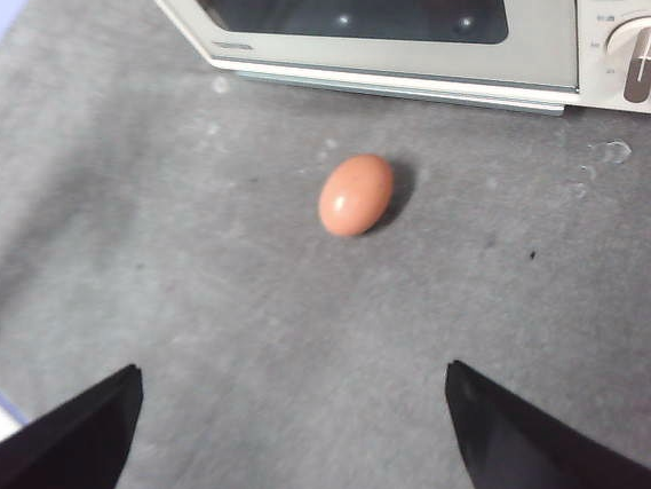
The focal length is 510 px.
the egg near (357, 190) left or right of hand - right
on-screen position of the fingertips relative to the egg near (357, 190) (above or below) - below
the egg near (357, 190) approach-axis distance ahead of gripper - 8.5 inches
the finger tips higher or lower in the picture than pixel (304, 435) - higher
